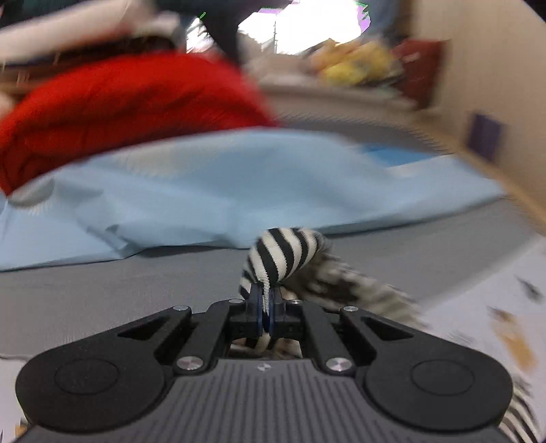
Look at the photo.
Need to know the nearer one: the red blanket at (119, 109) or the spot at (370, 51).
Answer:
The red blanket at (119, 109).
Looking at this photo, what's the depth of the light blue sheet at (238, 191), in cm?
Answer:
34.2 cm.
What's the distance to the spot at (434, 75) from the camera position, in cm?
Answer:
79.6 cm.
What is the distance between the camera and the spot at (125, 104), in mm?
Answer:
285 mm.
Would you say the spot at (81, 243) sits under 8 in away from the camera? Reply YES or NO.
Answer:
NO.
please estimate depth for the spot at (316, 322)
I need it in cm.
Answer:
8.5 cm.
